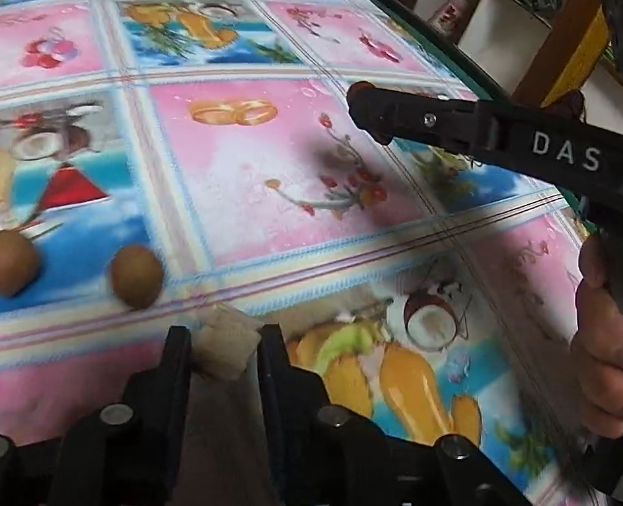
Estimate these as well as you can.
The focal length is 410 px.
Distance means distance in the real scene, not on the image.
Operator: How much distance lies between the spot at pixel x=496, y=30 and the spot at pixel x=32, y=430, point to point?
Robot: 146.1 cm.
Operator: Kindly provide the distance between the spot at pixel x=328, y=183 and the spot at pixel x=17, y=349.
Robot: 16.0 cm.
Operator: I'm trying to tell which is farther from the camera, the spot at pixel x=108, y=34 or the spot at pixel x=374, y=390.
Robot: The spot at pixel x=108, y=34.
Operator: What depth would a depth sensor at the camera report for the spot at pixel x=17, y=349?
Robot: 10.8 cm.
